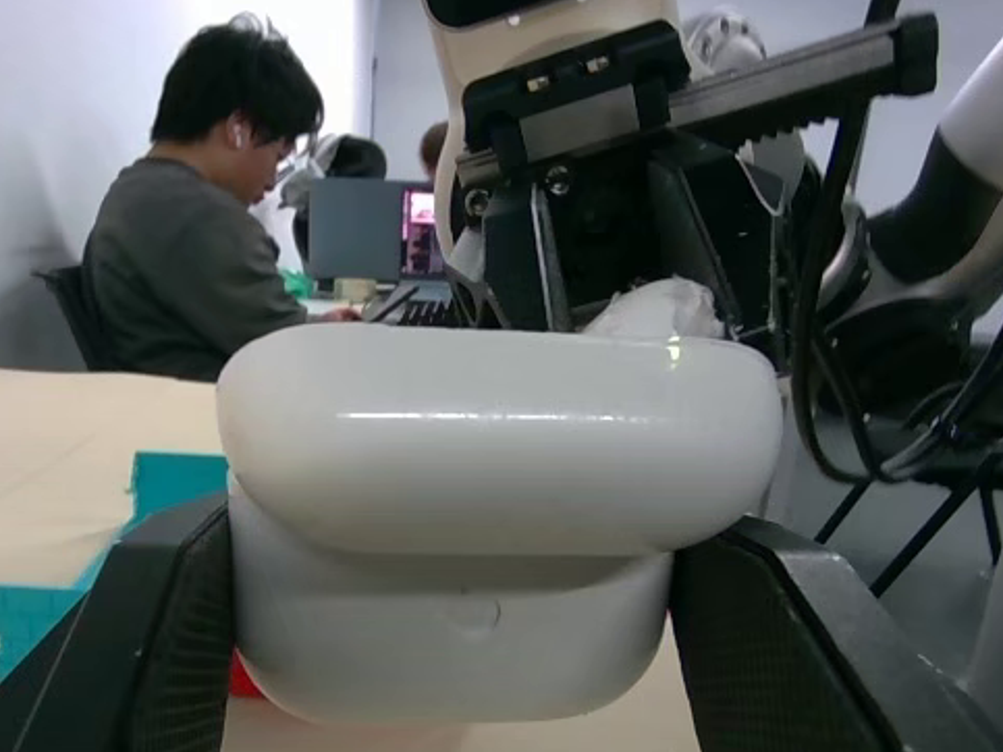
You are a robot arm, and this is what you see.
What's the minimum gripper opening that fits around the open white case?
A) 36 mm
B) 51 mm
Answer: B
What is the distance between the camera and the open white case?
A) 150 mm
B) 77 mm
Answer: B
